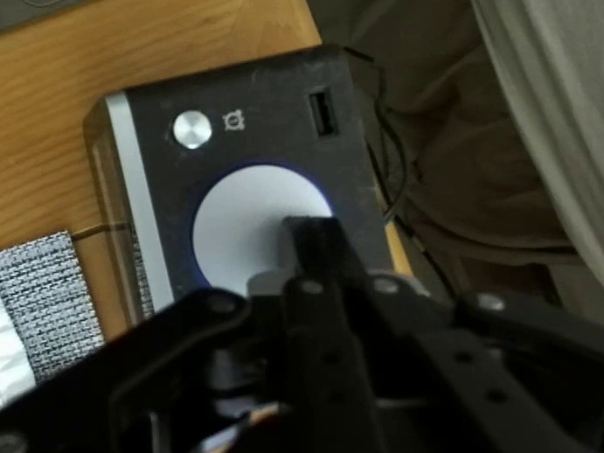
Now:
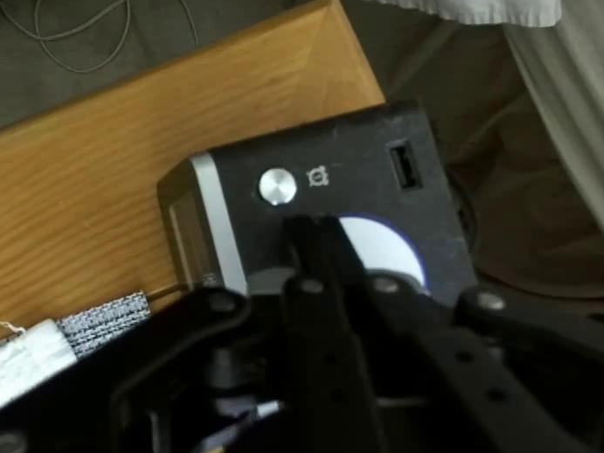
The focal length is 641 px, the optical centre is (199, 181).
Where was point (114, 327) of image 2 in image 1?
[38, 265]
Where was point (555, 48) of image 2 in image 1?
[512, 0]
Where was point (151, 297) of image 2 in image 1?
[76, 237]
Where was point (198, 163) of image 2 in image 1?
[112, 102]
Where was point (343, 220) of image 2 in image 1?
[257, 165]
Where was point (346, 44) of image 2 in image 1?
out of view
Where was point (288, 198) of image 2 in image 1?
[202, 141]
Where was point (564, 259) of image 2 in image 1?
[508, 211]
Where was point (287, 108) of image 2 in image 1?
[221, 49]
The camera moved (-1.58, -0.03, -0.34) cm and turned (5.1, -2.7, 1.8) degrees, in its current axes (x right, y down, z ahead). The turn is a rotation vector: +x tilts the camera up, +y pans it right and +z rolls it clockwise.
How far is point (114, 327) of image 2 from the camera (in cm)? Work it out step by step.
In image 1: (38, 265)
Lens distortion: small
Corrected for the turn = (38, 265) rotated by (-5.1, 2.7, -1.8) degrees = (71, 327)
Parallax in x = 71 - 114 = -43 px
Pixels from centre = 71 - 199 = -128 px
Depth = (focal length × move right - pixels from centre × move ahead) / parallax = (641 × (-1.58) - (-128) × (-0.34)) / (-43) = (-1012.78 - 43.52) / (-43) = -1056.3 / (-43) = 24.6 cm
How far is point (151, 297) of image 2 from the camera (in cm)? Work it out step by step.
In image 1: (76, 237)
Lens distortion: small
Corrected for the turn = (76, 237) rotated by (-5.1, 2.7, -1.8) degrees = (109, 298)
Parallax in x = 109 - 151 = -42 px
Pixels from centre = 109 - 199 = -90 px
Depth = (focal length × move right - pixels from centre × move ahead) / parallax = (641 × (-1.58) - (-90) × (-0.34)) / (-42) = (-1012.78 - 30.6) / (-42) = -1043.38 / (-42) = 24.8 cm
